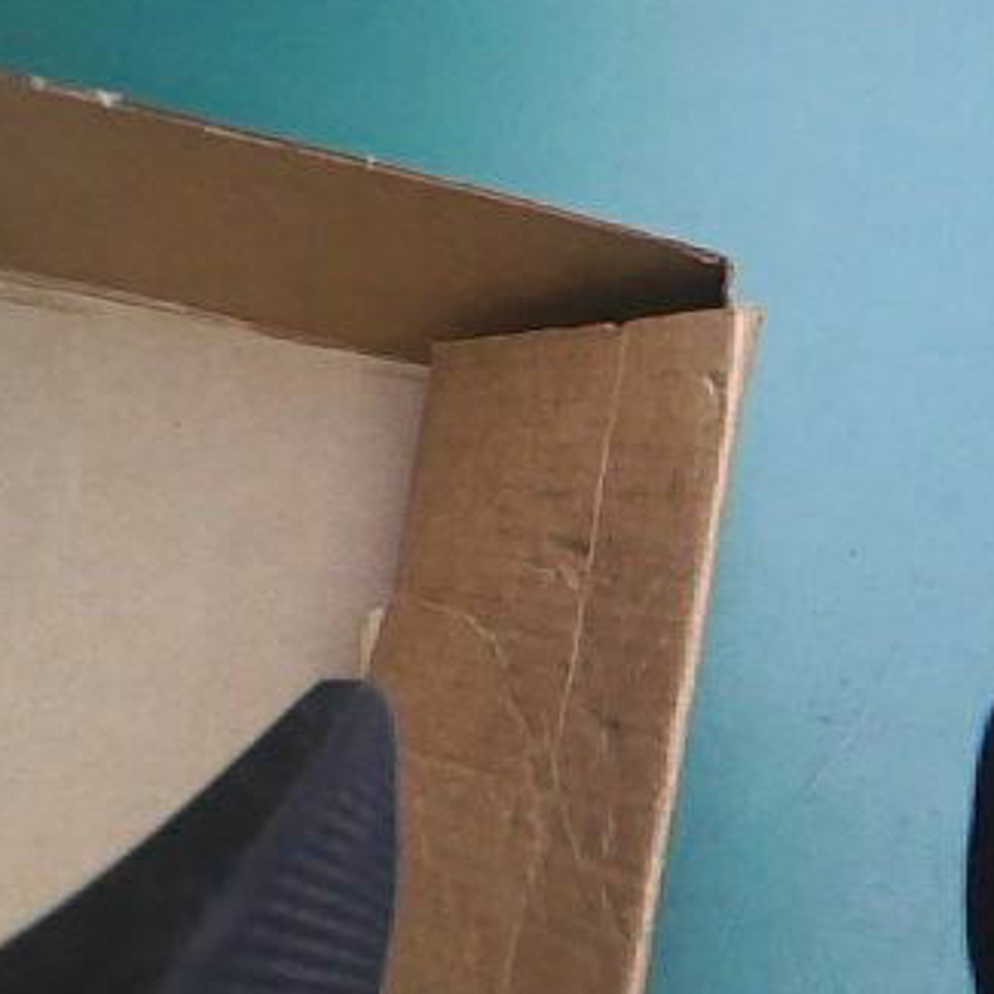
Laterally, the box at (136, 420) lies away from the gripper tips by 4.6 inches to the left.
Along the tool axis, the box sits beyond the tool tip by 8.0 inches.
